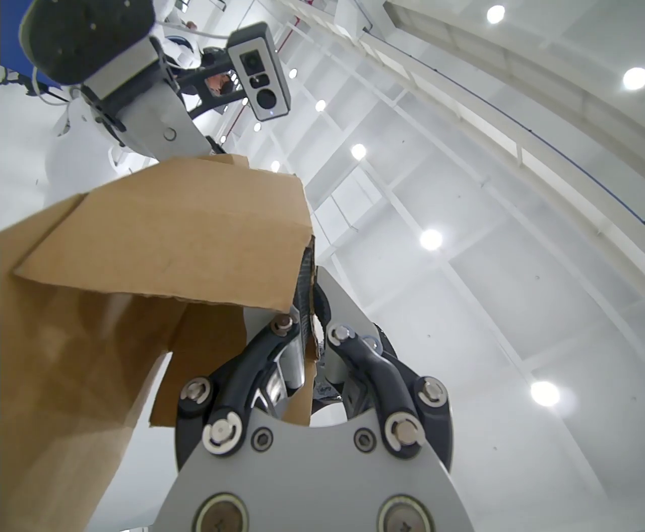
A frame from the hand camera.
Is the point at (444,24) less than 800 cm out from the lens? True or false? True
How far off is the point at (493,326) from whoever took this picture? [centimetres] The point at (493,326) sits about 420.9 cm away.
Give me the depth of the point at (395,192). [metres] Maybe 5.439 m.
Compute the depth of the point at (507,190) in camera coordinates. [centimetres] It's about 433.5 cm away.
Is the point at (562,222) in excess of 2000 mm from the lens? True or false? True
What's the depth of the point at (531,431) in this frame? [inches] Around 144.2 in.
